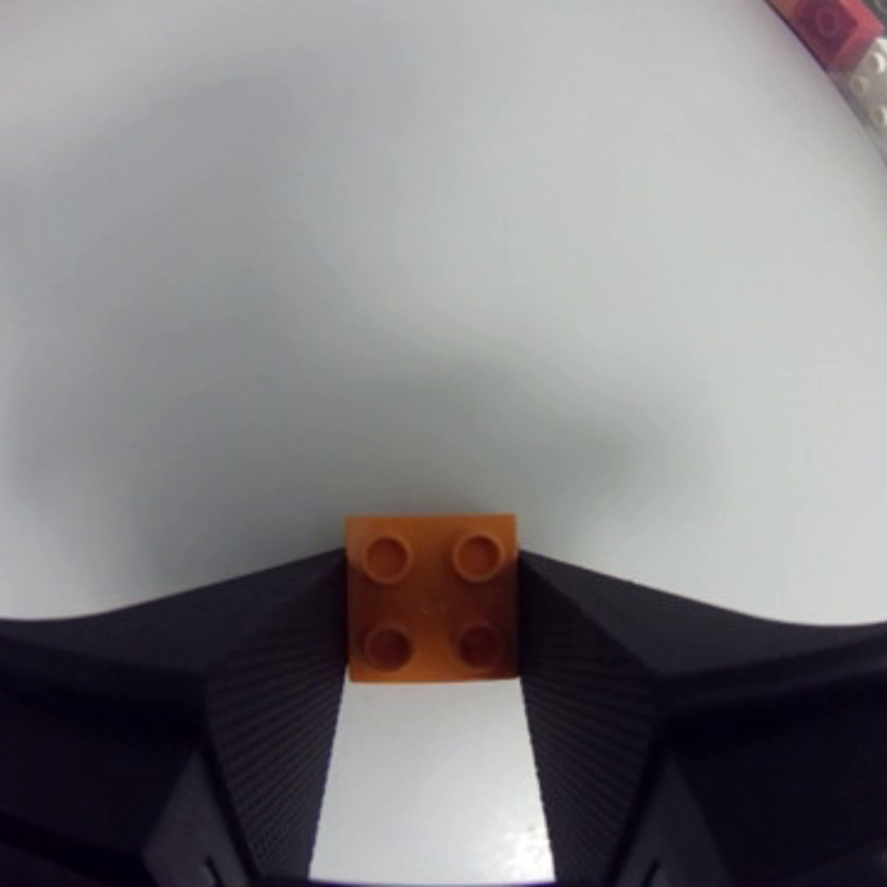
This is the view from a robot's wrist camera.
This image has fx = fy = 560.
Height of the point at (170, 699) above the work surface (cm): 7.9
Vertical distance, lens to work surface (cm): 12.1
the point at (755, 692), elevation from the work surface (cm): 8.0
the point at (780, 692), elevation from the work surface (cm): 8.0
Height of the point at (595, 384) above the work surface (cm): 0.0
